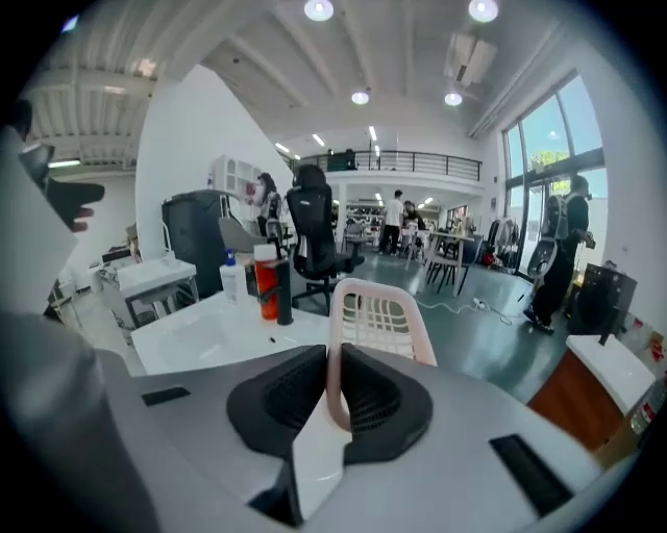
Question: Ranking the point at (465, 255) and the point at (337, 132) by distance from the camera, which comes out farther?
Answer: the point at (337, 132)

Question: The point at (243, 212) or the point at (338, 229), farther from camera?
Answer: the point at (338, 229)

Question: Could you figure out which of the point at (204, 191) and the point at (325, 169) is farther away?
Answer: the point at (325, 169)

